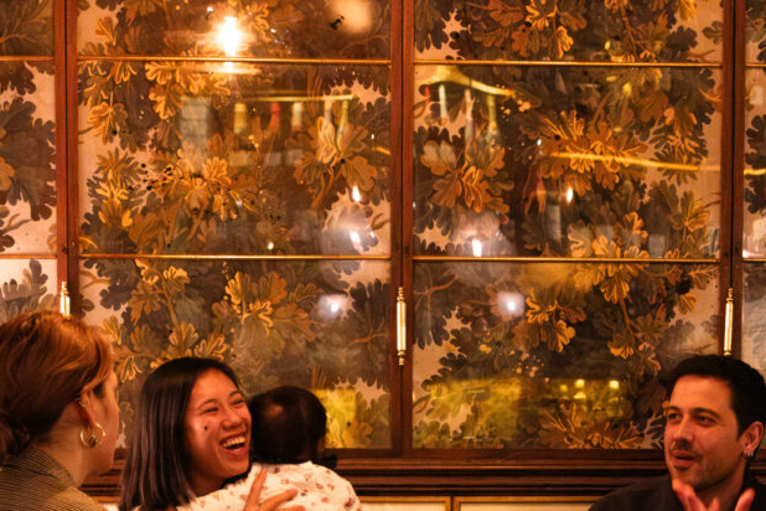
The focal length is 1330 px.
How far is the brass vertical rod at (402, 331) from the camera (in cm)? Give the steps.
Opposite edges: (401, 286), (401, 366)
Actual span ≈ 26.4 cm
Span in the image = 366 − 286 = 80 px
Distance from the camera = focal length × actual span / span in the image = 1330 × 26.4 / 80 = 438.9 cm
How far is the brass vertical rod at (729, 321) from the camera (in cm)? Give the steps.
Opposite edges: (730, 287), (727, 355)
Actual span ≈ 23.1 cm
Span in the image = √((730 − 727)² + (355 − 287)²) = 68 px
Distance from the camera = focal length × actual span / span in the image = 1330 × 23.1 / 68 = 451.8 cm
